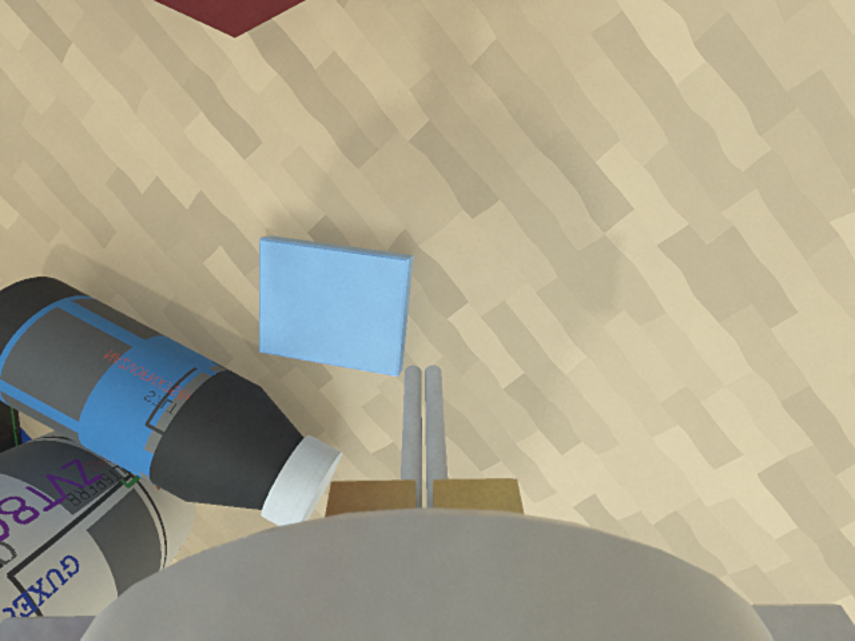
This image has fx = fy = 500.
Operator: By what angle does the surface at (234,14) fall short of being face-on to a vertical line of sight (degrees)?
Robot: 90
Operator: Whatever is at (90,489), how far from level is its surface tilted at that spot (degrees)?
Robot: 86
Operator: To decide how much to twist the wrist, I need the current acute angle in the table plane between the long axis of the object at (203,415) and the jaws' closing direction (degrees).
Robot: 26
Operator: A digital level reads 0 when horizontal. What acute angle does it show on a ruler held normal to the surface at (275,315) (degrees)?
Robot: 90
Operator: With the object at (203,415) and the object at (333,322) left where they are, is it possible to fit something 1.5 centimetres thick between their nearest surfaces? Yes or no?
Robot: no
